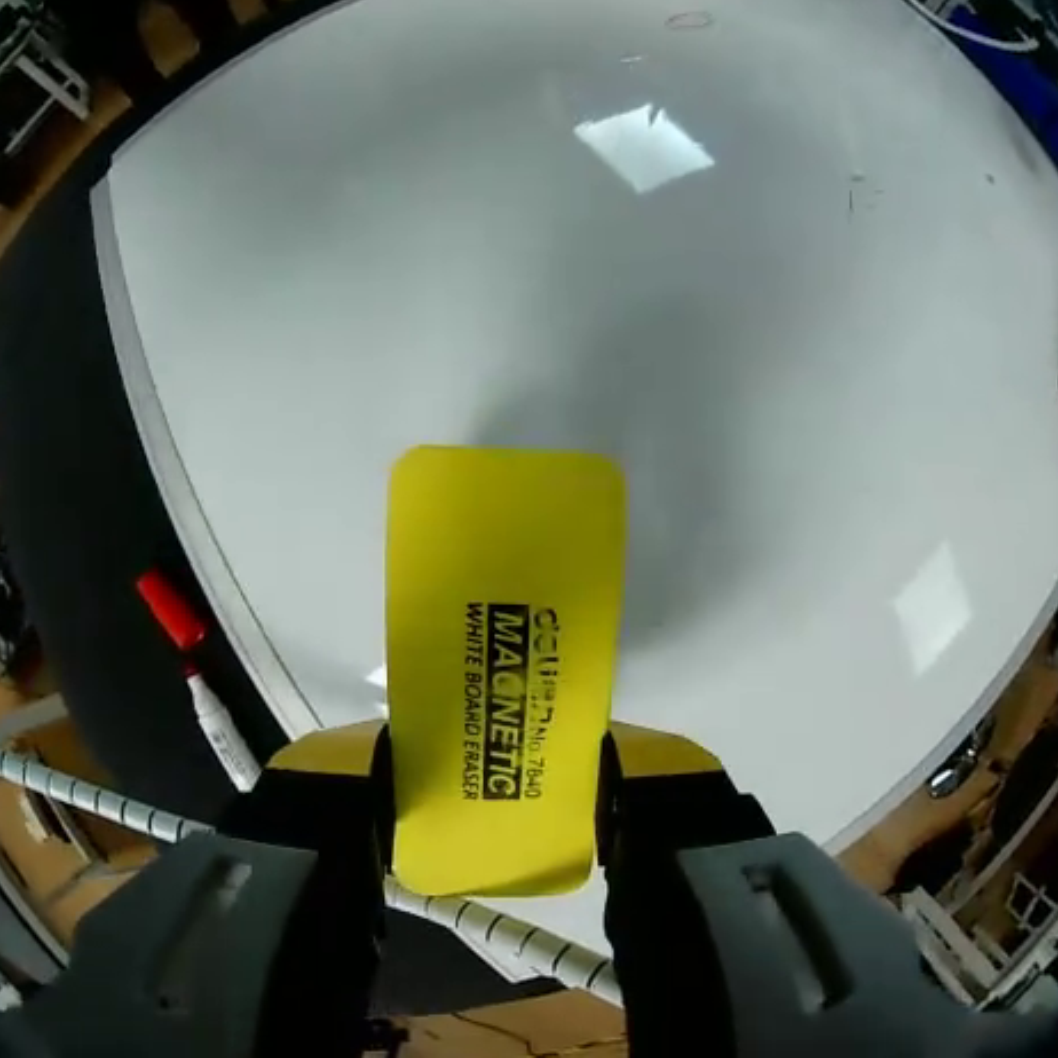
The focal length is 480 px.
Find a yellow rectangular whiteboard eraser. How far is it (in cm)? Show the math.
Pixel: (507, 541)
Opposite edges: (388, 670), (612, 670)
Size in pixels = 612 - 388 = 224 px
True size: about 4.3 cm
Distance = focal length * true size / size in pixels = 480 * 4.3 / 224 = 9.2 cm
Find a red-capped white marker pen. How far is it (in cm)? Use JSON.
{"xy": [170, 610], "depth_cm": 17.2}
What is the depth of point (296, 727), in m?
0.170
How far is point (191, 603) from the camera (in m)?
0.178
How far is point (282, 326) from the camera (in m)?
0.170
